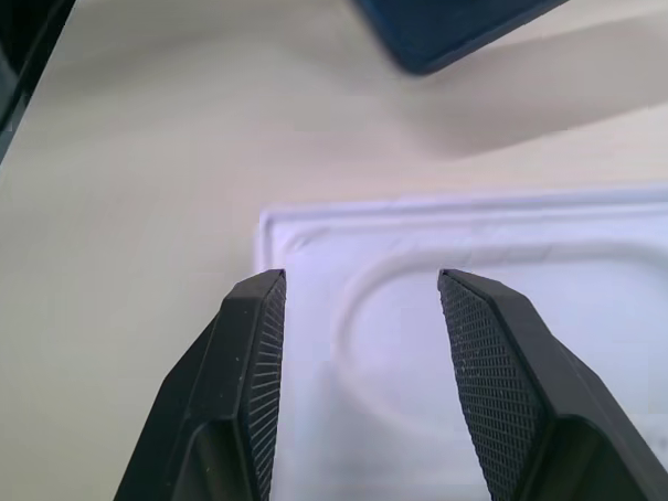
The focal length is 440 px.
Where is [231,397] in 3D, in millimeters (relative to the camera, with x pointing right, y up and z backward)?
(-14, -21, -60)

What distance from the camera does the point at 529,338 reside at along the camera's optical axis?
0.068m

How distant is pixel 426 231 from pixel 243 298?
86mm

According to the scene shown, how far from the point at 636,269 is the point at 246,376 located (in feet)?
0.461

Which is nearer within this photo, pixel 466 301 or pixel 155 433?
pixel 155 433

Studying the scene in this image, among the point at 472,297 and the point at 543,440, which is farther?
the point at 472,297

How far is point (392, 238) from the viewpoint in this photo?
0.146 metres

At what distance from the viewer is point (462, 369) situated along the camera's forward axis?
9.2 centimetres

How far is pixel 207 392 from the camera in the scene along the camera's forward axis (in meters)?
0.061

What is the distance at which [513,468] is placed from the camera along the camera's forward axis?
66 mm

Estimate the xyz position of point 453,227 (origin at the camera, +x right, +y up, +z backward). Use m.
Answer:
(0.040, 0.008, -0.148)

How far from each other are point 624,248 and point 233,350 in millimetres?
139

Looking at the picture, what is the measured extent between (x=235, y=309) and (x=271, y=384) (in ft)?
0.047

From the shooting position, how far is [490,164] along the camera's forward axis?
17.9 centimetres

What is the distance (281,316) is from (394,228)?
0.225 ft

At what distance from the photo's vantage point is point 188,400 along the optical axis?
0.061 m

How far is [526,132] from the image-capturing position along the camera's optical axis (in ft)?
0.629

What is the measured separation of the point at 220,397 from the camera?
0.060 meters

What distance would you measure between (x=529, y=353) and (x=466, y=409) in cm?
3.0

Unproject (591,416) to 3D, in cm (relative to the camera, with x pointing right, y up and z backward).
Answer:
(3.4, -2.2, -5.8)
